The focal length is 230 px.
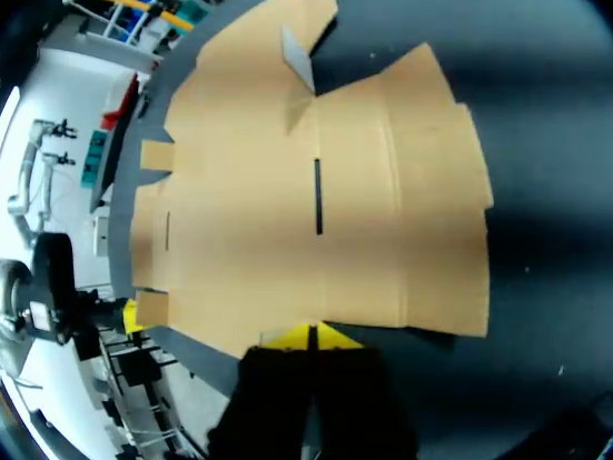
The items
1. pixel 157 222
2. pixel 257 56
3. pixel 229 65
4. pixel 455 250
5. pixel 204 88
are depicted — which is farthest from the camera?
pixel 157 222

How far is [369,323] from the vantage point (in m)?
0.104

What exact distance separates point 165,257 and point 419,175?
25.8cm

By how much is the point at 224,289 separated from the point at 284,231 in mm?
71

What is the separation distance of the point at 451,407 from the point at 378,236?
101mm

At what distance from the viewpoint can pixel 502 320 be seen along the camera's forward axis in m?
0.070

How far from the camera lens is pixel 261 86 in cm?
16.6

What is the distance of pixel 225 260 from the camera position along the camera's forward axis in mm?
166

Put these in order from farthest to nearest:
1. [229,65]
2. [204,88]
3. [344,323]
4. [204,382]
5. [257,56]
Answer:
[204,382] → [204,88] → [229,65] → [257,56] → [344,323]

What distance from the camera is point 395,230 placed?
10.2 centimetres

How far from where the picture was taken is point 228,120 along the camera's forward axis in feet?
0.604

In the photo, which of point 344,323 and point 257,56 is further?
point 257,56

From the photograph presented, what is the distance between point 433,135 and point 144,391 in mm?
4221

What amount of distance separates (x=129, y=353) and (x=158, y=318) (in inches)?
101.60

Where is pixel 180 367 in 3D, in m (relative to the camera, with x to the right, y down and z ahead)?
(-1.242, 1.336, 1.749)

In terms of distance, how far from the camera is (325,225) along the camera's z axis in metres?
0.123

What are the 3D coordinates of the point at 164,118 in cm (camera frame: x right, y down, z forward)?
(-23.7, -18.7, 30.2)

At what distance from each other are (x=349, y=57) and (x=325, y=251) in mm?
131

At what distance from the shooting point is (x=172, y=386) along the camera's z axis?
6.318ft

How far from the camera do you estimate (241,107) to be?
176mm

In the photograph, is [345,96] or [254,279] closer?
[345,96]

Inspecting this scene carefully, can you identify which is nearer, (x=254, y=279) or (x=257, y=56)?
(x=254, y=279)

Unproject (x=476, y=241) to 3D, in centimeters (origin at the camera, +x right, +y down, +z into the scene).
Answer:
(7.3, 0.5, 8.1)
